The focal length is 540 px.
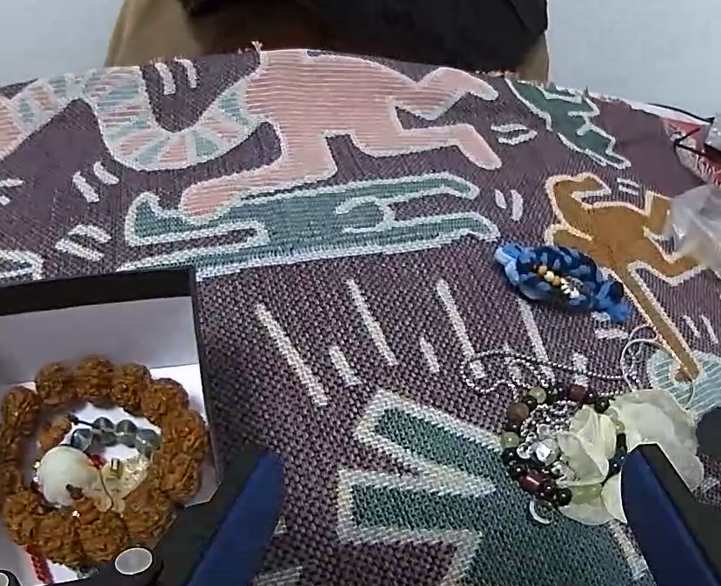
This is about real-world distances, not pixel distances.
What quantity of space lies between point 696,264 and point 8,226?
466 millimetres

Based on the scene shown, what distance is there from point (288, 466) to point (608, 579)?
0.464 ft

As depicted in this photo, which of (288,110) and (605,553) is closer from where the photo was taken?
(605,553)

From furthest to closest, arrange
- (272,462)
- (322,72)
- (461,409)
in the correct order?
(322,72)
(461,409)
(272,462)

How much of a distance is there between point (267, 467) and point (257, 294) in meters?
0.159

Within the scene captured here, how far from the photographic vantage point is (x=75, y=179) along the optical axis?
0.962ft

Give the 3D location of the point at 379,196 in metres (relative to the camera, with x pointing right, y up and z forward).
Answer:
(0.011, 0.060, 0.330)

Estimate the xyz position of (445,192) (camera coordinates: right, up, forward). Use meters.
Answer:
(0.054, 0.066, 0.345)

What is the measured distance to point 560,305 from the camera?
0.294 metres

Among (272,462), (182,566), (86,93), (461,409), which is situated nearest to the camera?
(182,566)

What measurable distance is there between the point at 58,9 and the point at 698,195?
5.319 ft

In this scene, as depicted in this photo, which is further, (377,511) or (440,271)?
(440,271)

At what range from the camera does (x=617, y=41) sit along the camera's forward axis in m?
0.991

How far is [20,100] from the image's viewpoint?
1.020 ft

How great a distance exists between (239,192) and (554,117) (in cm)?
30.1

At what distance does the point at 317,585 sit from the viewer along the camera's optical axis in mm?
174

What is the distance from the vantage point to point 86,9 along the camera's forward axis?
126.6 centimetres

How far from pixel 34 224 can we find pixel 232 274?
0.125 meters

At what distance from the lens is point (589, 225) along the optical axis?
0.355 m

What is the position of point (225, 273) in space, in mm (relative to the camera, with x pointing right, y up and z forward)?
(-68, 10, 265)

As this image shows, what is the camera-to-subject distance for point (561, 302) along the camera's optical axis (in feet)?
0.916

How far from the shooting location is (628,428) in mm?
225

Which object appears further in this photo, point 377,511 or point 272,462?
point 377,511
